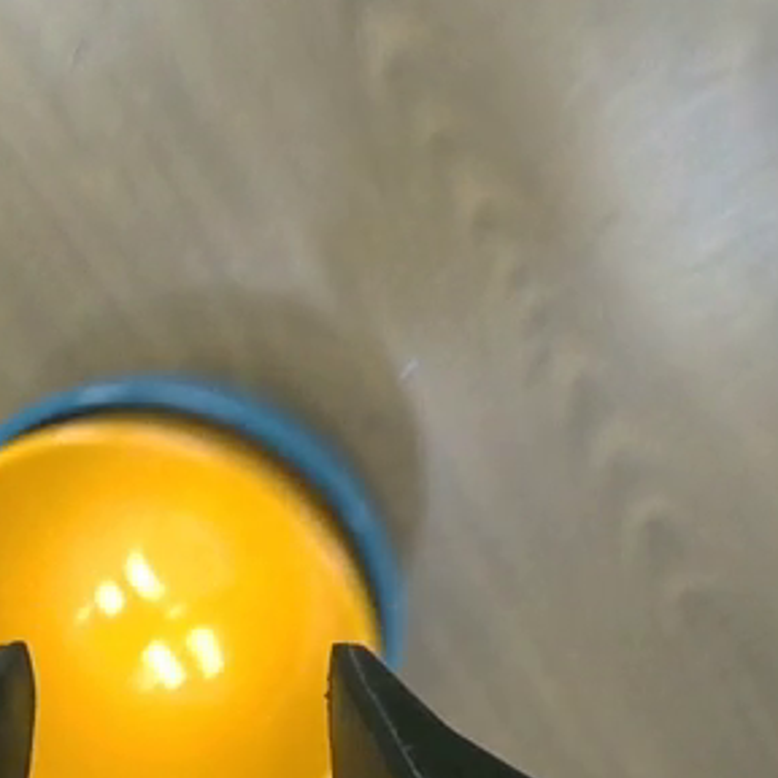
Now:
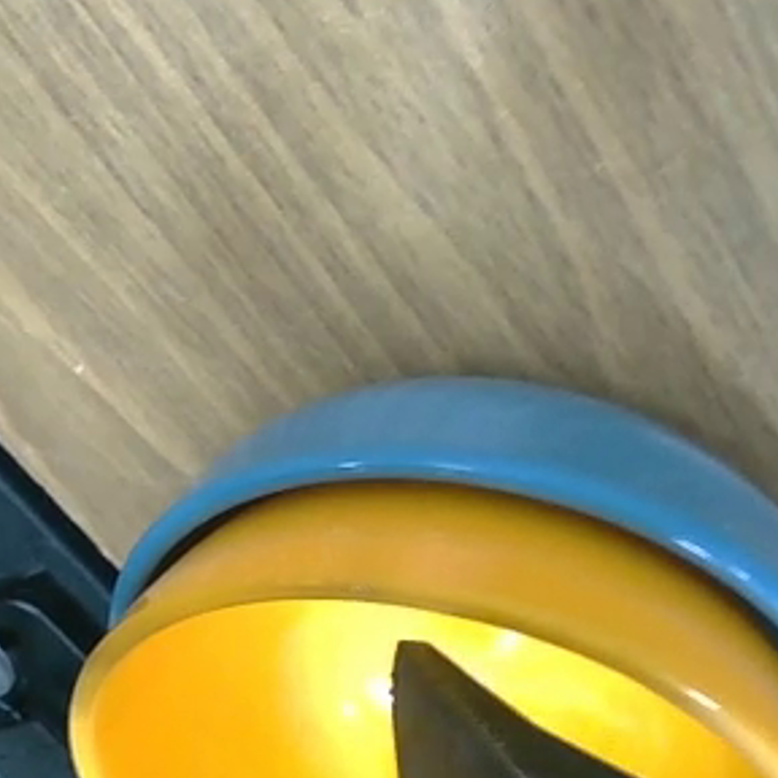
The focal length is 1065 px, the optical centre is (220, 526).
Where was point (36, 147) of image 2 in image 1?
out of view
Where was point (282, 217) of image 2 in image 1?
[53, 302]
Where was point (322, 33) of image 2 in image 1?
[78, 196]
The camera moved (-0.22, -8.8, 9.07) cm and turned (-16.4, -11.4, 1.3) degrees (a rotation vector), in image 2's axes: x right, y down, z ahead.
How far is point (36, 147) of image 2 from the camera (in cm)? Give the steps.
Same point in image 1: out of view, so can't triangulate
Estimated depth ≈ 17.1 cm
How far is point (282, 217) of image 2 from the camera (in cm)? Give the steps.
Same point in image 1: (53, 302)
Lens distortion: small
Without the rotation = (53, 302) rotated by (16.4, 11.4, -1.3) degrees = (252, -41)
Disparity in y = -41 - 217 = -258 px
Pixels from centre = -41 - 526 = -567 px
Depth = (focal length * move down - pixels from centre * move ahead) / disparity = (1065 * (-8.8) - (-567) * 9.07) / (-258) = (-9372 - (-5142.69)) / (-258) = -4229.31 / (-258) = 16.4 cm
